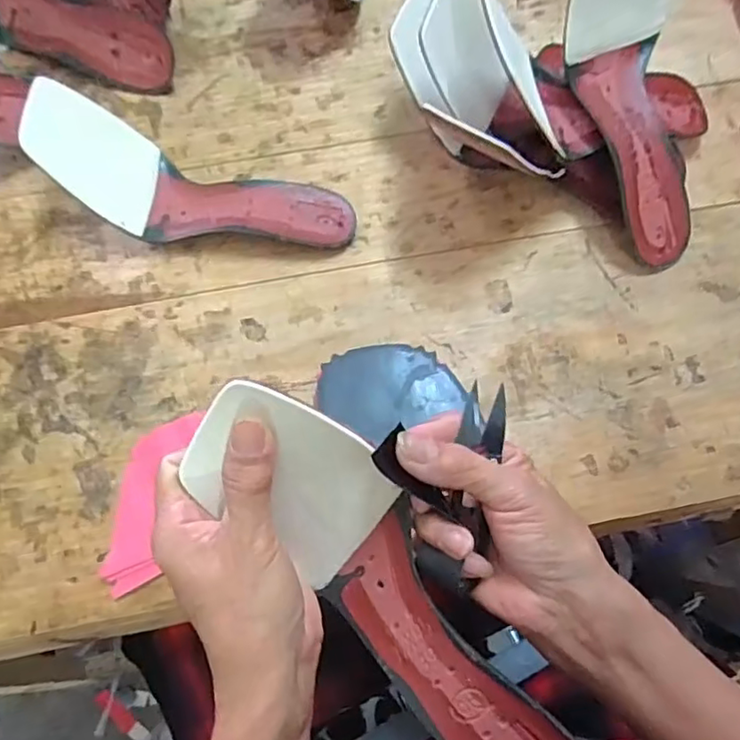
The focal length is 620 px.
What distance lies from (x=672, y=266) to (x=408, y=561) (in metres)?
0.359

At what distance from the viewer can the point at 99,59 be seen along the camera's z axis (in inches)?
23.58

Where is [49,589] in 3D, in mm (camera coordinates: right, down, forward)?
(-219, 153, 406)

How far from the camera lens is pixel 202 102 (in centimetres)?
59.7

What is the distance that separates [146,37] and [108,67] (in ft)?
0.144

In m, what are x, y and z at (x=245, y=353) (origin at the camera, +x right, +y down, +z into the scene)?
(-0.094, -0.006, 0.484)

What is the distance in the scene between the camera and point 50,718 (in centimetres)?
94.1

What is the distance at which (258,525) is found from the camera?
0.882 ft

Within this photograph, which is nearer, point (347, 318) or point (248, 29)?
point (347, 318)

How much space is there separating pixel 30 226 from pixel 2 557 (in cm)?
27.4

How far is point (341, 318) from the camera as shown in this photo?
1.623ft

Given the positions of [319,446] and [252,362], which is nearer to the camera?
[319,446]

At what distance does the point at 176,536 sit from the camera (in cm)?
27.4

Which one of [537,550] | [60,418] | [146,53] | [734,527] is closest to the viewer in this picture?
[537,550]

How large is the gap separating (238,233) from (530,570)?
365 millimetres

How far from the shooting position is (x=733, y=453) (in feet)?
1.440

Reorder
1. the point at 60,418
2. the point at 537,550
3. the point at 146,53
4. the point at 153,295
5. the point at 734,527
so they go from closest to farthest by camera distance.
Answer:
the point at 537,550 < the point at 60,418 < the point at 153,295 < the point at 146,53 < the point at 734,527

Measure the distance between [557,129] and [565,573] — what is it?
0.369 m

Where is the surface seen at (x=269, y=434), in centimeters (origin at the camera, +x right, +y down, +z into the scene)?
(-4.5, 3.2, 27.9)

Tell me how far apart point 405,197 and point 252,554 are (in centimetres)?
36.8

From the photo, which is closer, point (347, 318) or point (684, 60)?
point (347, 318)

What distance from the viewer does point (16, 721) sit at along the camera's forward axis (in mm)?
946

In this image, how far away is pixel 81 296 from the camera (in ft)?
1.680
